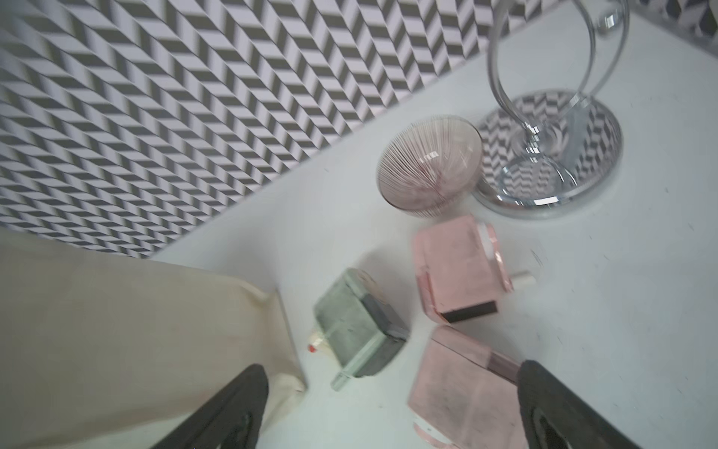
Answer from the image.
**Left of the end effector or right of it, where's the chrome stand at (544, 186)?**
right

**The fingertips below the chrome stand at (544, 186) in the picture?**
yes

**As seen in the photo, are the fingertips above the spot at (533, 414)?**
yes

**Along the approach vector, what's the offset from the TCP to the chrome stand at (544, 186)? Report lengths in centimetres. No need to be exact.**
18

